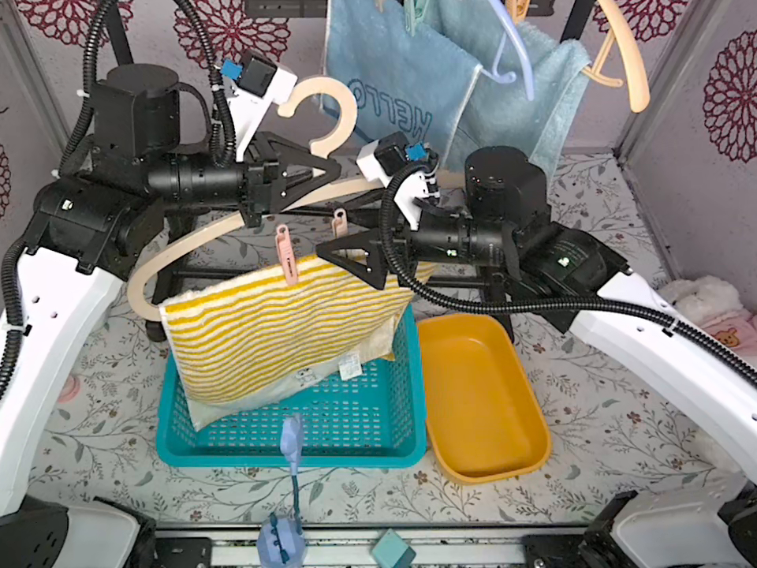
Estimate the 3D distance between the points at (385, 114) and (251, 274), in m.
0.319
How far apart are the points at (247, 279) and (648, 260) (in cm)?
80.7
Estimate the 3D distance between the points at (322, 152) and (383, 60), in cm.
24.4
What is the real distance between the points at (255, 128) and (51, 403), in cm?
26.4
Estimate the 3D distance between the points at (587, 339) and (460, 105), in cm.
29.3
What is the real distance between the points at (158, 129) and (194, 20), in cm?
9.9
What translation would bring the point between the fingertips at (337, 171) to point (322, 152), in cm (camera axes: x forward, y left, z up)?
-1.2, 1.6, 1.8
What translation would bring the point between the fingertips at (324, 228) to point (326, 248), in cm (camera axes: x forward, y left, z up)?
-3.5, -0.1, -2.0
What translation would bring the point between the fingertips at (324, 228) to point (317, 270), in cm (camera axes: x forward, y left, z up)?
1.3, 0.8, -4.7
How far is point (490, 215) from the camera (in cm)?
53.6
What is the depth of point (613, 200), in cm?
115.8
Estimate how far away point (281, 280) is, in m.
0.642
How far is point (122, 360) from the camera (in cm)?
94.4
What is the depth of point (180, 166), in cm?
51.0
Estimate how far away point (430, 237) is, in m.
0.581
